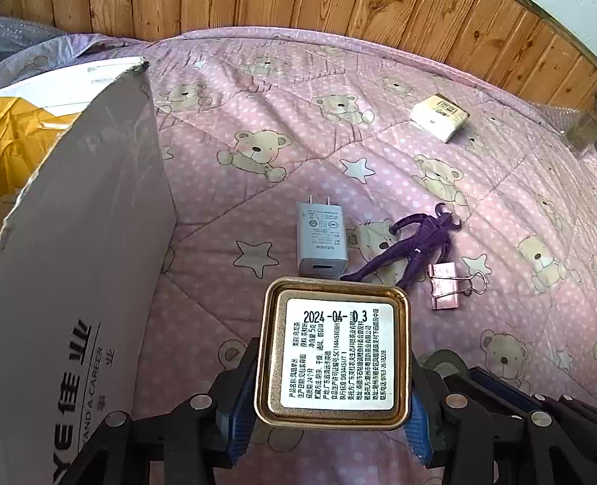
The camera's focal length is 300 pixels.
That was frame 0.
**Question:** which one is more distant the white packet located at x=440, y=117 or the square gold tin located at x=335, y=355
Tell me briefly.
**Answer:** The white packet, it's more distant.

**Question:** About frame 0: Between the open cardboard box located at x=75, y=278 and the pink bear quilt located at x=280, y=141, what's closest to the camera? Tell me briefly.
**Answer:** That would be the open cardboard box.

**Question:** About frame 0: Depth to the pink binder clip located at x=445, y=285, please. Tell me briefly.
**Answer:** Its depth is about 18.8 centimeters.

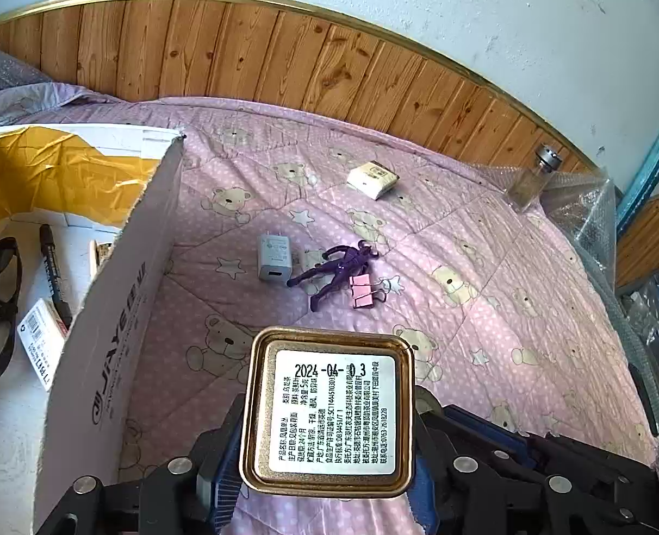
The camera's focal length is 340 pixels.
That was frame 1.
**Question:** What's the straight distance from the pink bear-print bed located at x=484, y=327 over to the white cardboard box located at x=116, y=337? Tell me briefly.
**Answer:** Around 37.9 centimeters, point to point.

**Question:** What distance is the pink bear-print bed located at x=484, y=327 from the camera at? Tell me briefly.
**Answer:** Looks like 37.3 centimeters.

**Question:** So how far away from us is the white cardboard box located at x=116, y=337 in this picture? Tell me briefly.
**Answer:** Depth: 15.2 centimeters.

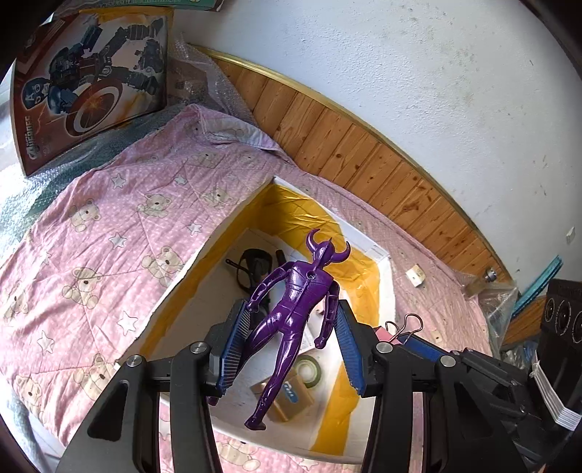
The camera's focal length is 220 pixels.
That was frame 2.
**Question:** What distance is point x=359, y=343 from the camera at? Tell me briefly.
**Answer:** Roughly 8.0 centimeters.

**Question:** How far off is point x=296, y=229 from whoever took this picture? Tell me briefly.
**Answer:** About 36.5 centimeters from the camera.

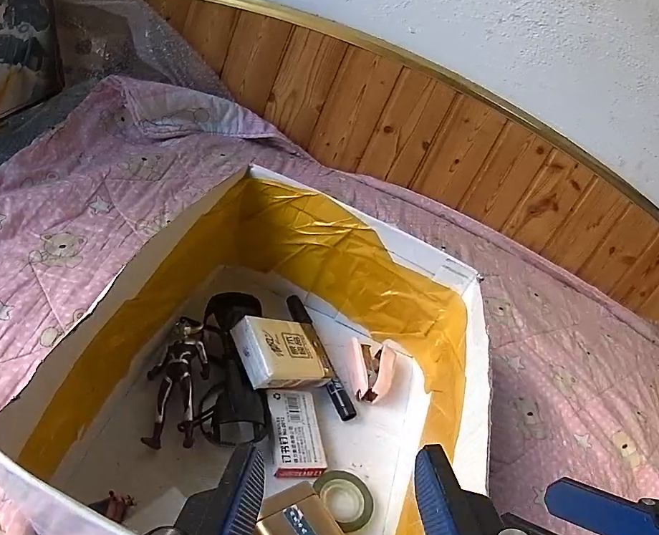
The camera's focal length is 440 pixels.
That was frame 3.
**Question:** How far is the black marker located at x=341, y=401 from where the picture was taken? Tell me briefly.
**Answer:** It's 34.9 centimeters away.

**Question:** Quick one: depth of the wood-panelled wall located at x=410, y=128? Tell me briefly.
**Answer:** Roughly 68.8 centimeters from the viewpoint.

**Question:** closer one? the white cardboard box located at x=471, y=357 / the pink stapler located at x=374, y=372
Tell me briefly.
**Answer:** The white cardboard box is nearer.

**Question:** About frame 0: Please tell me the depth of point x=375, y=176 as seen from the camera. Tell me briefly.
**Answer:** 24.9 centimeters or so.

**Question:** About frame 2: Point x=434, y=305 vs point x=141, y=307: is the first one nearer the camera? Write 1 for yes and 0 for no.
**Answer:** 0

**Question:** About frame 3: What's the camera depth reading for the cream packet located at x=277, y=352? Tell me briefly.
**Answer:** Its depth is about 32.3 centimeters.

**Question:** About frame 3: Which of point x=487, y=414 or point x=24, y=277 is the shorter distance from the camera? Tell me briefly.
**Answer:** Point x=487, y=414.

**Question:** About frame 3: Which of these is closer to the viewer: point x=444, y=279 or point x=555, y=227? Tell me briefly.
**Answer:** Point x=444, y=279 sits closer.

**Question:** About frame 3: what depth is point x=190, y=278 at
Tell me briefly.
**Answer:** The camera is 35.6 centimeters from point x=190, y=278.

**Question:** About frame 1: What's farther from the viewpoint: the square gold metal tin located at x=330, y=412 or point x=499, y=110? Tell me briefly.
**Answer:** Point x=499, y=110 is farther.

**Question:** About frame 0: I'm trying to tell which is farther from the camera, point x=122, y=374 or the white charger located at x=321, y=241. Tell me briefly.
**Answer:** It would be the white charger located at x=321, y=241.

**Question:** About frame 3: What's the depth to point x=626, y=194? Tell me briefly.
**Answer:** Its depth is about 65.4 centimeters.

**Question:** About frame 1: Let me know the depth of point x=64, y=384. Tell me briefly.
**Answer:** That's 9.2 centimeters.

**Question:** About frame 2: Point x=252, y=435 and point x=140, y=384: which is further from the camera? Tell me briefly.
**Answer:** It would be point x=252, y=435.

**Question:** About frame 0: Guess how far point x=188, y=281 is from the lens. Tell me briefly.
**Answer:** Around 17.8 centimeters.

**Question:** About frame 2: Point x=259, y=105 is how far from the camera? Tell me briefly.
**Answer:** Its depth is about 56.8 centimeters.

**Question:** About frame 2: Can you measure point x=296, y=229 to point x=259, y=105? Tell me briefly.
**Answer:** They're about 45.3 centimeters apart.

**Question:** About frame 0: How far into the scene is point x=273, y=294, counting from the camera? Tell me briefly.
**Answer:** Approximately 9.3 centimeters.

